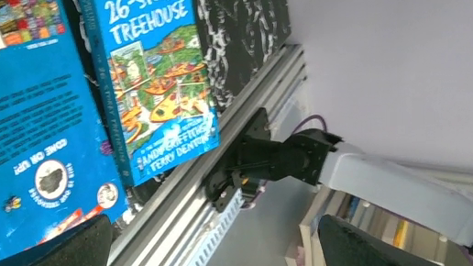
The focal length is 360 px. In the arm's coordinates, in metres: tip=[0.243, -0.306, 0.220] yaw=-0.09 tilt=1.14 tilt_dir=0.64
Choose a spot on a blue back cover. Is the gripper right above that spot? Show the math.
Blue back cover: pixel (17, 143)
Where the gripper would land: (6, 172)
Gap right in the picture ≈ 0.012 m
Gap up in the picture ≈ 0.017 m
Picture right, in the arm's axes = (cos(yaw), sin(yaw)) = (cos(-0.09), sin(-0.09)) = (0.996, -0.090)
Picture up, in the arm's axes = (-sin(yaw), cos(yaw)) = (0.090, 0.996)
Move = gap right × picture right + gap up × picture up = 0.012 × (0.996, -0.090) + 0.017 × (0.090, 0.996) = (0.013, 0.016) m
Goal = tip + move = (0.243, -0.306) + (0.013, 0.016) = (0.256, -0.290) m
Length of the move = √(0.013² + 0.016²) = 0.021 m
Lined up (within 0.02 m)? 0.021 ≥ 0.02, so no
